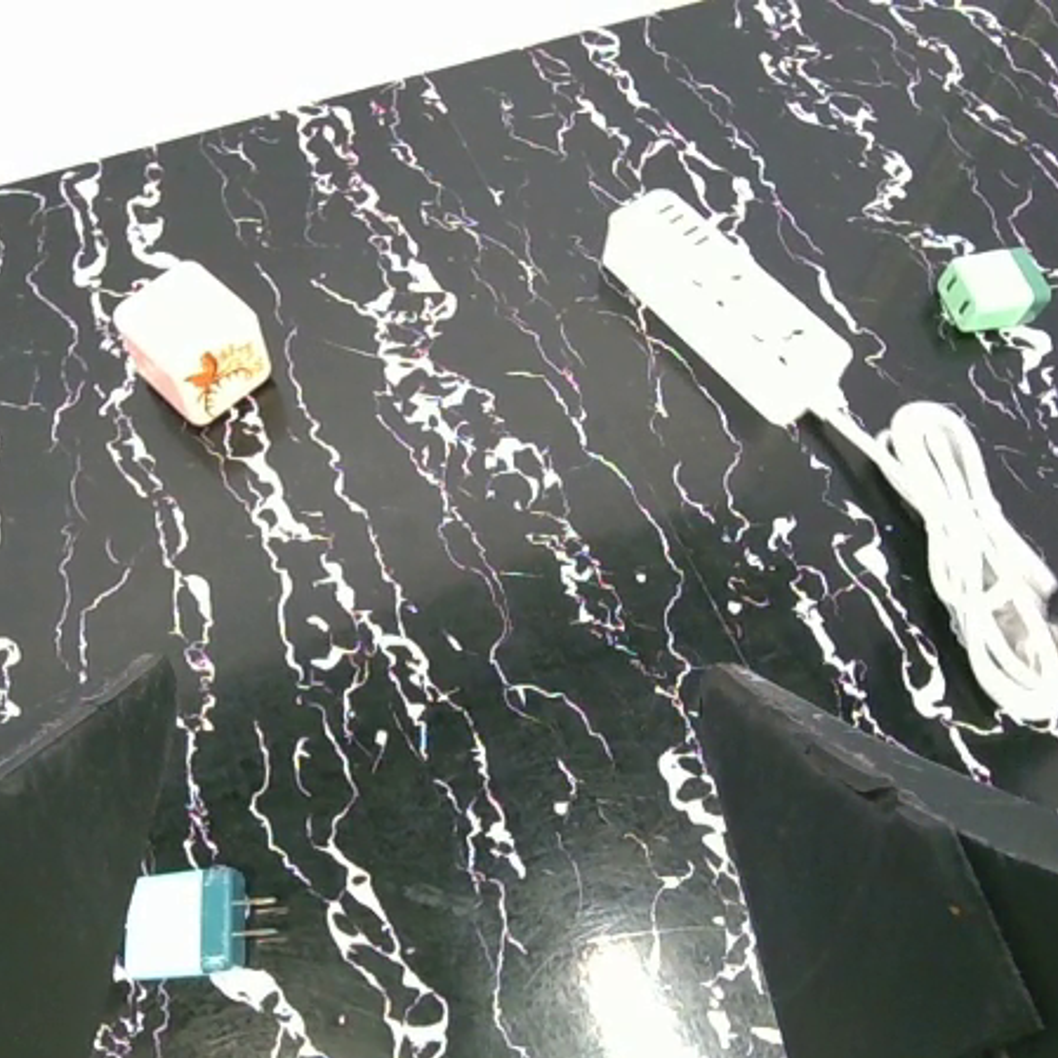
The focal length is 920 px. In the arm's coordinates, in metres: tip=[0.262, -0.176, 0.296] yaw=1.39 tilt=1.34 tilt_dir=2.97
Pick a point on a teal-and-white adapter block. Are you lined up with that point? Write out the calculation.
Teal-and-white adapter block: pixel (182, 927)
Spot straight below the gripper: (448, 918)
Gap right in the image ≈ -0.109 m
Gap up in the image ≈ -0.008 m
Image right, in the arm's axes = (cos(yaw), sin(yaw)) = (cos(1.39), sin(1.39)) = (0.180, 0.984)
Image up, in the arm's axes = (-sin(yaw), cos(yaw)) = (-0.984, 0.180)
Move = gap right × image right + gap up × image up = -0.109 × (0.180, 0.984) + (-0.008) × (-0.984, 0.180) = (-0.012, -0.109) m
Goal = tip + move = (0.262, -0.176) + (-0.012, -0.109) = (0.250, -0.285) m
Length of the move = √((-0.012)² + (-0.109)²) = 0.110 m
Lined up (within 0.02 m)? 0.110 ≥ 0.02, so no
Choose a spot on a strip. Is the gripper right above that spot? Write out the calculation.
Strip: pixel (726, 302)
Spot straight below the gripper: (448, 918)
Gap right in the image ≈ 0.153 m
Gap up in the image ≈ 0.322 m
Image right, in the arm's axes = (cos(yaw), sin(yaw)) = (cos(1.39), sin(1.39)) = (0.180, 0.984)
Image up, in the arm's axes = (-sin(yaw), cos(yaw)) = (-0.984, 0.180)
Move = gap right × image right + gap up × image up = 0.153 × (0.180, 0.984) + 0.322 × (-0.984, 0.180) = (-0.289, 0.209) m
Goal = tip + move = (0.262, -0.176) + (-0.289, 0.209) = (-0.027, 0.033) m
Length of the move = √((-0.289)² + 0.209²) = 0.357 m
Lined up (within 0.02 m)? 0.357 ≥ 0.02, so no
